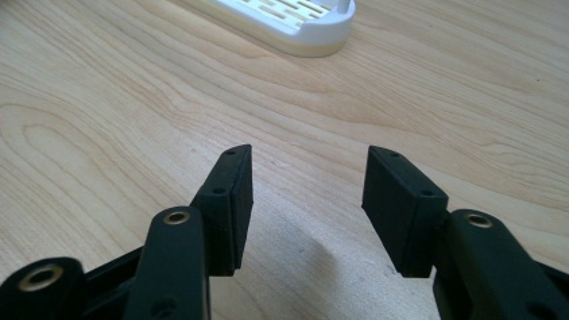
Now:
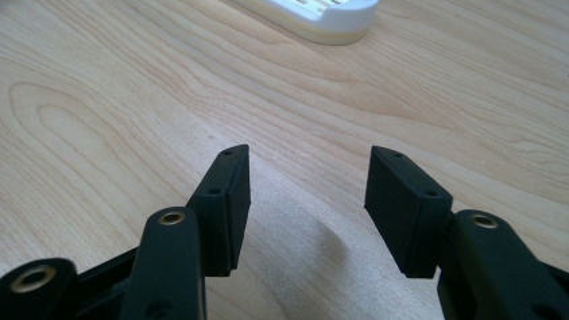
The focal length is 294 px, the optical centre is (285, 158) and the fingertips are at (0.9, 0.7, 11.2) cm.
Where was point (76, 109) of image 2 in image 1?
[62, 128]
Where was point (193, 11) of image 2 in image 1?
[176, 28]
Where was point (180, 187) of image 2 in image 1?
[163, 200]
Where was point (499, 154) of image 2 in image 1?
[471, 157]
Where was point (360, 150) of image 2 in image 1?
[338, 158]
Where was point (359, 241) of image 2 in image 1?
[336, 246]
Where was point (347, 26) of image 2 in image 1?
[324, 39]
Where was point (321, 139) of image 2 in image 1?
[300, 149]
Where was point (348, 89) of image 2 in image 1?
[326, 100]
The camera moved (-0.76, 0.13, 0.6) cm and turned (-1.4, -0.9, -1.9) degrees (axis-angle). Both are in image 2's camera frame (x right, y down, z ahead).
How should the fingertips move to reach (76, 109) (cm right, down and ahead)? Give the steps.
Same point in image 1: (62, 128)
Lens distortion: small
Without the rotation = (62, 128) rotated by (1.4, 0.9, 1.9) degrees = (70, 114)
Shift in x = 70 - 76 = -6 px, too small to triangulate
Depth by eye ≈ 14.1 cm
Right of the camera = (x - centre x) * depth / focal length = (76 - 285) * 14.1 / 294 = -10.0 cm
Down from the camera = (y - centre y) * depth / focal length = (109 - 158) * 14.1 / 294 = -2.4 cm
From the fingertips = (right, down, depth) - fingertips = (-10.0, -2.4, 14.1) - (0.9, 0.7, 11.2) = (-10.9, -3.1, 2.9) cm
Between the fingers? no
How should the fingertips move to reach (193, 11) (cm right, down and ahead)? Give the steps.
Same point in image 1: (176, 28)
Lens distortion: small
Without the rotation = (176, 28) rotated by (1.4, 0.9, 1.9) degrees = (185, 17)
Shift in x = 185 - 193 = -8 px, too small to triangulate
Depth by eye ≈ 19.6 cm
Right of the camera = (x - centre x) * depth / focal length = (193 - 285) * 19.6 / 294 = -6.1 cm
Down from the camera = (y - centre y) * depth / focal length = (11 - 158) * 19.6 / 294 = -9.8 cm
From the fingertips = (right, down, depth) - fingertips = (-6.1, -9.8, 19.6) - (0.9, 0.7, 11.2) = (-7.0, -10.5, 8.4) cm
Between the fingers? no
